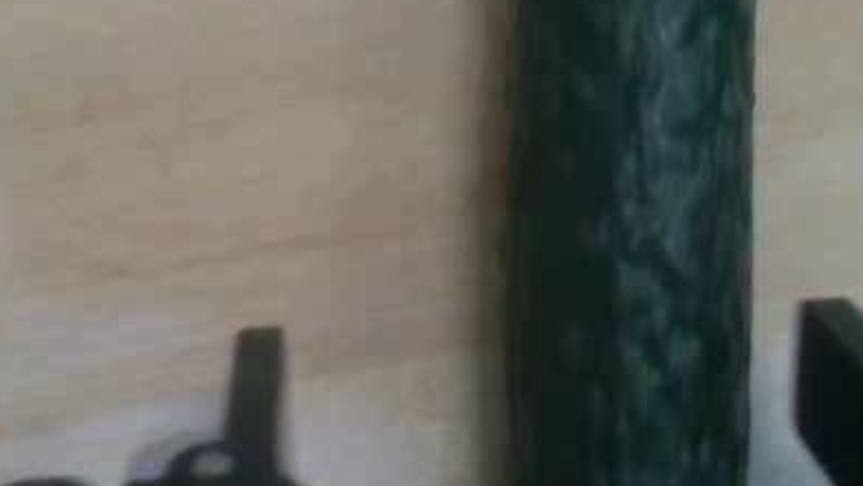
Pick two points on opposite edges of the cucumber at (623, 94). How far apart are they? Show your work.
Real size ≈ 3.5 cm
Endpoints: (510, 90), (752, 99)
Size in pixels = √((752 − 510)² + (99 − 90)²) = 242 px
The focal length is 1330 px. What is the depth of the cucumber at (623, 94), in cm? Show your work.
Depth = focal length × real size / size in pixels = 1330 × 3.5 / 242 = 19.2 cm
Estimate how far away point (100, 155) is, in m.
0.24
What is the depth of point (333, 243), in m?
0.23
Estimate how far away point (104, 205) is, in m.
0.24
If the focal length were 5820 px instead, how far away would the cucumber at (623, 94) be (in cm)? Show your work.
Depth = focal length × real size / size in pixels = 5820 × 3.5 / 242 = 84.2 cm
